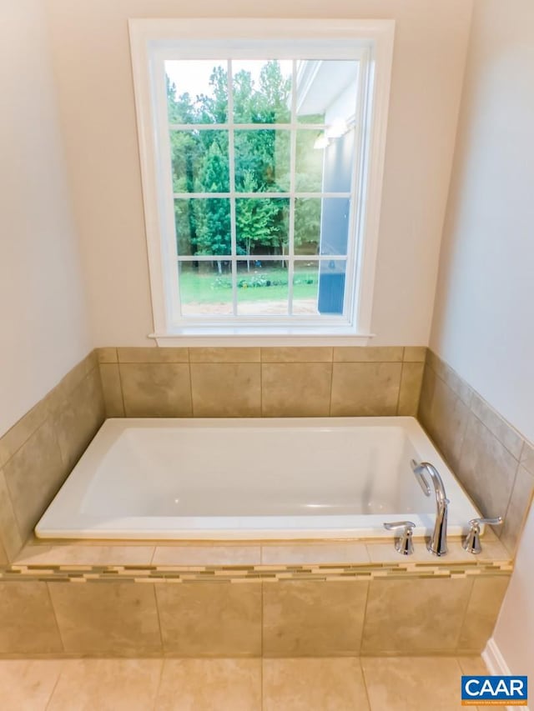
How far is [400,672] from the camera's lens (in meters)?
1.42

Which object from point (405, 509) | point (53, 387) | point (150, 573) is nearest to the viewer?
point (150, 573)

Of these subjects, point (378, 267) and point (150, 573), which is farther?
point (378, 267)

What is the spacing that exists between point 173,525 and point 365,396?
1134 millimetres

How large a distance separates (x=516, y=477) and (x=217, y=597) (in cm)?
106

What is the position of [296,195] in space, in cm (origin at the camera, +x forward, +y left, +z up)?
(186, -14, 75)

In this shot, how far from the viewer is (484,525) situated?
55.2 inches

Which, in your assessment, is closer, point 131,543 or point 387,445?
point 131,543

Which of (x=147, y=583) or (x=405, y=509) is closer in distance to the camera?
(x=147, y=583)

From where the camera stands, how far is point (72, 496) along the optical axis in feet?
5.07

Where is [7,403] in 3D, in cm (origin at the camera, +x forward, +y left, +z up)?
(129, 83, -15)

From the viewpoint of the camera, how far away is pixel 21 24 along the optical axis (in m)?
1.35

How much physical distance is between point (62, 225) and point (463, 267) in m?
1.64

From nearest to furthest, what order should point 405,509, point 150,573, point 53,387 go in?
point 150,573 → point 53,387 → point 405,509

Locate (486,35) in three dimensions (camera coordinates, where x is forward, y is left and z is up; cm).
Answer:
(143, -78, 115)

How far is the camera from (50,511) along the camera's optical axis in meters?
1.47

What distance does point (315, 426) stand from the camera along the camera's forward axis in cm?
201

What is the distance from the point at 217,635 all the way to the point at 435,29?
2.40 meters

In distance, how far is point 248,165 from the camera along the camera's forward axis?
183 centimetres

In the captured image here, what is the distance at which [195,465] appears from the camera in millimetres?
2004

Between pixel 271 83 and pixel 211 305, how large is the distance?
3.33ft

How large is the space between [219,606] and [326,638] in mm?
410

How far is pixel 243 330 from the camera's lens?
1.99 meters
